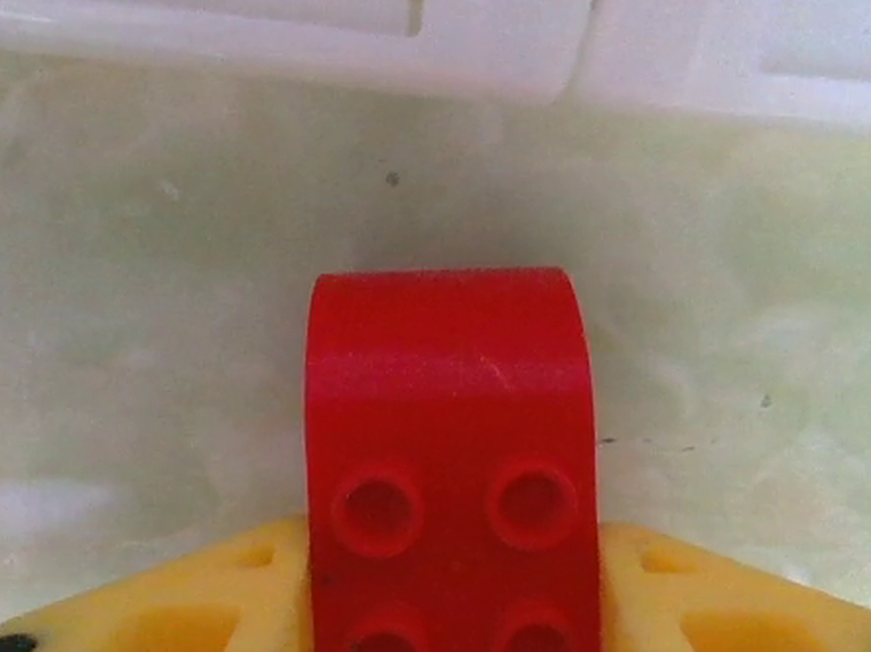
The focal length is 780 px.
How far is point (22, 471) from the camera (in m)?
0.105
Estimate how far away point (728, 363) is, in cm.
10.9
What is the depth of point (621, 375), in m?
0.109
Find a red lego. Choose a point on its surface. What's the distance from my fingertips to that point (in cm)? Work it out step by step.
Where the fingertips would meet: at (458, 515), depth ~ 9.5 cm
Red lego: at (446, 381), depth ~ 8.1 cm
Forward = object depth - fingertip depth = 8.1 - 9.5 = -1.4 cm
Right of the fingertips ~ -0.1 cm
Down from the fingertips ~ -1.9 cm
Distance = sqrt(forward**2 + right**2 + down**2) = sqrt((-1.4)**2 + (-0.1)**2 + (-1.9)**2) = 2.4 cm
